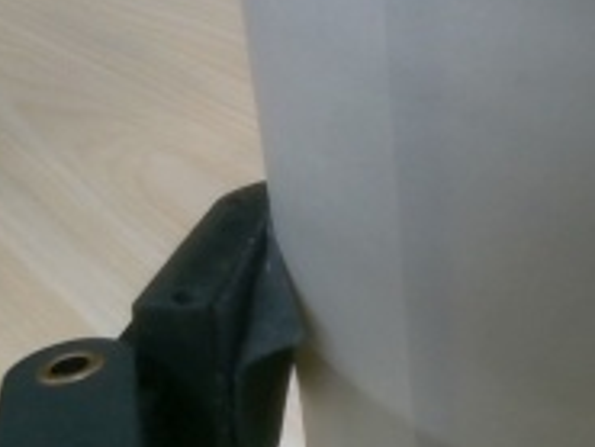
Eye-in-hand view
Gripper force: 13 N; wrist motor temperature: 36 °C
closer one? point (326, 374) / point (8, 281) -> Point (326, 374).
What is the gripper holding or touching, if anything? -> A large, pale grey, rounded object
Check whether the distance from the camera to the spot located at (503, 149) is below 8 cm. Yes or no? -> Yes.
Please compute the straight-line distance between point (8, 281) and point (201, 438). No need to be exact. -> I'd say 21 cm.
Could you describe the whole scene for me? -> A smooth, pale grey object with a curved surface fills the right side of the view. A dark gripper finger rests against its left edge, and a metal-rimmed hole shows on a dark part in the lower left corner. Behind them is a light surface with a wood grain.
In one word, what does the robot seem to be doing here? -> Grasping
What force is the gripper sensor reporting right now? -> The gripper force reading is 13 N.
